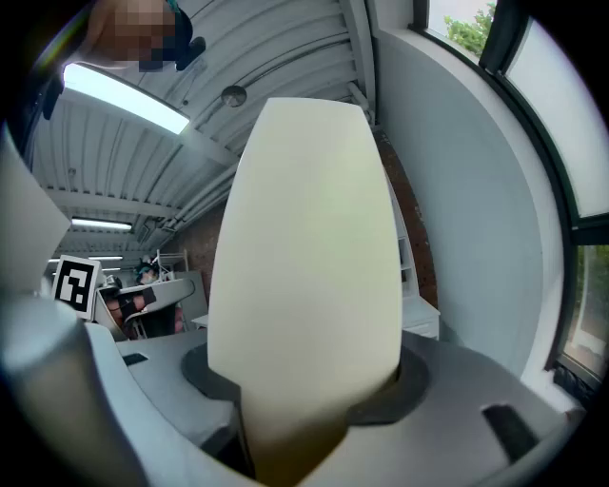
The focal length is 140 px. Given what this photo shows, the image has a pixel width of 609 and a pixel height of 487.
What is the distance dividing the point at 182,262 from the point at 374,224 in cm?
389.6

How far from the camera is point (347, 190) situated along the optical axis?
0.225ft

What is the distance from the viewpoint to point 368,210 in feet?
0.214

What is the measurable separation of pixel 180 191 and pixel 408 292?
12.046 ft

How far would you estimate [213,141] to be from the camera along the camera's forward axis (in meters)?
1.369

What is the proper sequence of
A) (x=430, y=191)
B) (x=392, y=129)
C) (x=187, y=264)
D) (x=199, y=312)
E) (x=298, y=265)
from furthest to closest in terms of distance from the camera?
(x=187, y=264) > (x=199, y=312) > (x=392, y=129) > (x=430, y=191) > (x=298, y=265)

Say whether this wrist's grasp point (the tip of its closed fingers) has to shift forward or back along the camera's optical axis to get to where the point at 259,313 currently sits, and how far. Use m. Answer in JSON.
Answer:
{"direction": "back", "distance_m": 0.049}

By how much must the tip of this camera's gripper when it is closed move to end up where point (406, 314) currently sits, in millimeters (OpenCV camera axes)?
(708, 431, 699)

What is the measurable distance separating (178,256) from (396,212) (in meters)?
3.934

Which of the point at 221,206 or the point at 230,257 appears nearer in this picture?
the point at 230,257

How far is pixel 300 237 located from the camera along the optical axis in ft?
0.211

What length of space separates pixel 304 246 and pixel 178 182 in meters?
2.988

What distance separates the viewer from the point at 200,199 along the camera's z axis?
6.313 feet

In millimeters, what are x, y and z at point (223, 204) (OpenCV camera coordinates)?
(-1413, -693, 2258)

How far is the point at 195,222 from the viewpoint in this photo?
8.487 ft

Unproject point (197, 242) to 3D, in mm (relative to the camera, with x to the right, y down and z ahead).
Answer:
(-2156, -35, 2508)

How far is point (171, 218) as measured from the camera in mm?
2376

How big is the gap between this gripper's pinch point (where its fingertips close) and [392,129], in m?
1.941

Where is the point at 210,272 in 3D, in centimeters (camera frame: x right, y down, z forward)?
(-169.1, 51.9, 230.4)

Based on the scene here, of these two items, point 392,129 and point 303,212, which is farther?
point 392,129

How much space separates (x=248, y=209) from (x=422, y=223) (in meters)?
1.718

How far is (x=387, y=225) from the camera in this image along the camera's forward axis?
6.3 centimetres

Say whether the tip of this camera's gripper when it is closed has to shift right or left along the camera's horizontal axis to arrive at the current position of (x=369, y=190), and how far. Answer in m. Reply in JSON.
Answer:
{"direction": "right", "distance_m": 0.041}

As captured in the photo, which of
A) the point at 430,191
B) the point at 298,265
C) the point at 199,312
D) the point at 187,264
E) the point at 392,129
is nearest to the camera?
the point at 298,265

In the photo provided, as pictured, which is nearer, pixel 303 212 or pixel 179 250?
pixel 303 212

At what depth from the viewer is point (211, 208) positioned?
2.386 metres
